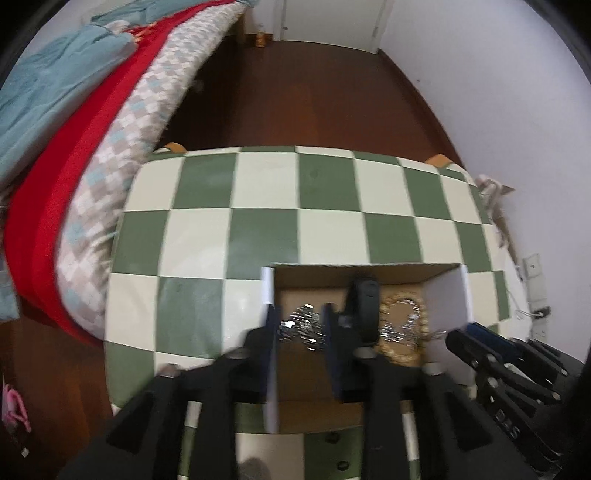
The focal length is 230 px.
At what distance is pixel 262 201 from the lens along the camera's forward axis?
247mm

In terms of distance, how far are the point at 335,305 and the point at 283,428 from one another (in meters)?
0.137

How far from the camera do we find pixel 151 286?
202mm

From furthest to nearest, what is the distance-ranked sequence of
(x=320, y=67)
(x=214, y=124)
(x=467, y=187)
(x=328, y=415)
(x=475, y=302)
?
(x=320, y=67)
(x=214, y=124)
(x=467, y=187)
(x=475, y=302)
(x=328, y=415)

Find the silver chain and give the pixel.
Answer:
(301, 327)

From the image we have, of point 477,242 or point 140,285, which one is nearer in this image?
point 140,285

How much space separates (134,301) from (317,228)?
0.713ft

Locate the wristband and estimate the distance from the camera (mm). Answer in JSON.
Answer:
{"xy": [366, 307], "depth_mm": 166}

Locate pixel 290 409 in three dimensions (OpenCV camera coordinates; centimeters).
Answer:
(-0.7, 15.2, 17.7)

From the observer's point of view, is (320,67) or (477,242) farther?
(320,67)

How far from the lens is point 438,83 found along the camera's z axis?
33.79 inches

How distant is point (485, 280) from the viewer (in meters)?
0.246

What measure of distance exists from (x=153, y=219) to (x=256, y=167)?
5.50 inches

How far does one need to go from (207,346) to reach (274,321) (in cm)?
12.6

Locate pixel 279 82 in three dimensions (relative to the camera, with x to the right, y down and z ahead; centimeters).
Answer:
(-9.9, -94.5, 102.0)

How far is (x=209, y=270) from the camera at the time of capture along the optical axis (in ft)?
0.707

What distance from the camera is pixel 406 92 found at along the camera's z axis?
117.7 cm

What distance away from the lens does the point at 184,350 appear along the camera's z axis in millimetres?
186

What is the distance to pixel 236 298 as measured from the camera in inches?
8.26

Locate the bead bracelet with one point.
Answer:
(403, 325)
